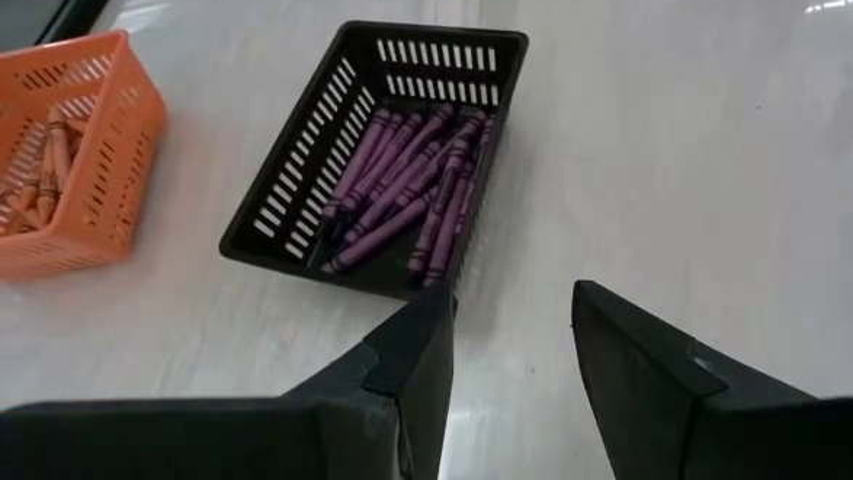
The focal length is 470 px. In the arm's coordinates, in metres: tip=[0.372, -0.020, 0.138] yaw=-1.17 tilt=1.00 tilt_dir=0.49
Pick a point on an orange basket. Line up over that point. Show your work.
Orange basket: pixel (82, 74)
Going straight down, the gripper lands at: (532, 431)
Error right in the image ≈ -0.289 m
Error up in the image ≈ 0.225 m
Image right, in the arm's axes = (cos(yaw), sin(yaw)) = (cos(-1.17), sin(-1.17)) = (0.390, -0.921)
Image up, in the arm's axes = (-sin(yaw), cos(yaw)) = (0.921, 0.390)
Move = error right × image right + error up × image up = -0.289 × (0.390, -0.921) + 0.225 × (0.921, 0.390) = (0.095, 0.354) m
Target = tip + move = (0.372, -0.020) + (0.095, 0.354) = (0.467, 0.334) m
Length of the move = √(0.095² + 0.354²) = 0.367 m
Lined up before moving (within 0.02 m)? 0.367 ≥ 0.02, so no
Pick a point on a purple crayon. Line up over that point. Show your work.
Purple crayon: pixel (353, 201)
Going straight down, the gripper lands at: (532, 431)
Error right in the image ≈ -0.090 m
Error up in the image ≈ 0.120 m
Image right, in the arm's axes = (cos(yaw), sin(yaw)) = (cos(-1.17), sin(-1.17)) = (0.390, -0.921)
Image up, in the arm's axes = (-sin(yaw), cos(yaw)) = (0.921, 0.390)
Move = error right × image right + error up × image up = -0.090 × (0.390, -0.921) + 0.120 × (0.921, 0.390) = (0.075, 0.130) m
Target = tip + move = (0.372, -0.020) + (0.075, 0.130) = (0.447, 0.110) m
Length of the move = √(0.075² + 0.130²) = 0.150 m
Lined up before moving (within 0.02 m)? 0.150 ≥ 0.02, so no
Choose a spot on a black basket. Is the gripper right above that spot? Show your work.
Black basket: pixel (395, 66)
Going straight down, the gripper lands at: (532, 431)
Error right in the image ≈ -0.067 m
Error up in the image ≈ 0.204 m
Image right, in the arm's axes = (cos(yaw), sin(yaw)) = (cos(-1.17), sin(-1.17)) = (0.390, -0.921)
Image up, in the arm's axes = (-sin(yaw), cos(yaw)) = (0.921, 0.390)
Move = error right × image right + error up × image up = -0.067 × (0.390, -0.921) + 0.204 × (0.921, 0.390) = (0.162, 0.141) m
Target = tip + move = (0.372, -0.020) + (0.162, 0.141) = (0.534, 0.121) m
Length of the move = √(0.162² + 0.141²) = 0.215 m
Lined up (within 0.02 m)? 0.215 ≥ 0.02, so no
